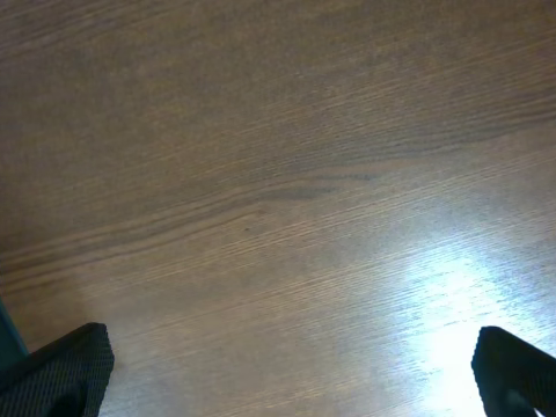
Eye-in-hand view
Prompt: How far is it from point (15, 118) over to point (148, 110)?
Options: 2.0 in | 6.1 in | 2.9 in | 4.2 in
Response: 4.2 in

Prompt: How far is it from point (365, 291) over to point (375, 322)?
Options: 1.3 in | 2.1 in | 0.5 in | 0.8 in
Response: 1.3 in

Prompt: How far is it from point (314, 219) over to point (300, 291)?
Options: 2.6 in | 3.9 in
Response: 2.6 in

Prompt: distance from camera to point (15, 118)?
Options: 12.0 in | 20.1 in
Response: 12.0 in

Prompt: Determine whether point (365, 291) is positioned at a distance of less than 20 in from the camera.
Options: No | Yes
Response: Yes

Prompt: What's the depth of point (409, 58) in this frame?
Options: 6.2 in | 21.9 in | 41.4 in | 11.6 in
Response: 11.6 in

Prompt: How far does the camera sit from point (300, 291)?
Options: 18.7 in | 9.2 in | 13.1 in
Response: 13.1 in

